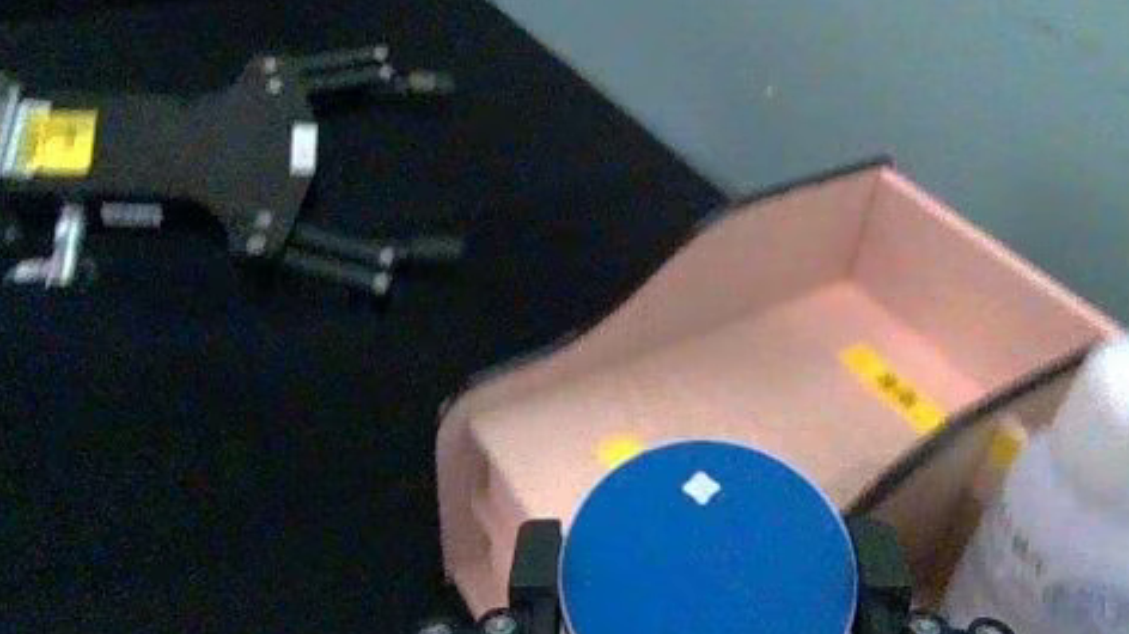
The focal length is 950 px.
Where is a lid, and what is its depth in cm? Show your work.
Pixel: (706, 558)
Edges: (560, 580), (855, 580)
Span in pixels = 855 - 560 = 295 px
Actual span ≈ 4.6 cm
Depth = focal length × actual span / span in pixels = 950 × 4.6 / 295 = 14.8 cm
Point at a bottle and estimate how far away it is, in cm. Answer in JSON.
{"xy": [1084, 551], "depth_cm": 20.2}
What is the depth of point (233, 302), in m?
0.463
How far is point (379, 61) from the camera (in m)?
0.369
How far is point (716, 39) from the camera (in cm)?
57.2
